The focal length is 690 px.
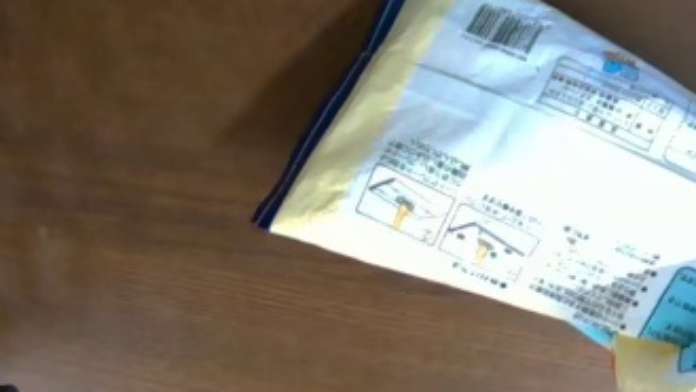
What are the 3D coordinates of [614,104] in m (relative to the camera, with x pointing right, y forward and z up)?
(0.091, 0.231, 0.031)

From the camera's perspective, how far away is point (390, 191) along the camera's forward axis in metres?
0.243

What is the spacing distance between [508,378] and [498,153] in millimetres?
110

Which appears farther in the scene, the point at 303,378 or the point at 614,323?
the point at 303,378

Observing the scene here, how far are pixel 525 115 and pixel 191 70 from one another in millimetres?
141

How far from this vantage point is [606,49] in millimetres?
241

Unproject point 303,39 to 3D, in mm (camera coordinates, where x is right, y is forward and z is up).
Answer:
(-18, 286, 65)

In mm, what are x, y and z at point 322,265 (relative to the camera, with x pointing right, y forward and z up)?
(-11, 296, -30)

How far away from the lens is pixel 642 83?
233 mm

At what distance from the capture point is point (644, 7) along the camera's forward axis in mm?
274

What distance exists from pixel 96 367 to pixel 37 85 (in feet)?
0.411

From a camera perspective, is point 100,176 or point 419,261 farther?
point 100,176

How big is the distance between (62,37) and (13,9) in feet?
0.079

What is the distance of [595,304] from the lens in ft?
0.785

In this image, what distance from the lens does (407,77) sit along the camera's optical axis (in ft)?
0.788

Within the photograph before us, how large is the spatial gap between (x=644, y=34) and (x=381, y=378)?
18.1 cm

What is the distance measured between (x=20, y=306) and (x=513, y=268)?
21.4cm

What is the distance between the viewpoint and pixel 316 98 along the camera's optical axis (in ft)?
0.946

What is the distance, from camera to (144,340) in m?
0.305

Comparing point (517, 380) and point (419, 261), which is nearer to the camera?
point (419, 261)

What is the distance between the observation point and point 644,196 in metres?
0.228
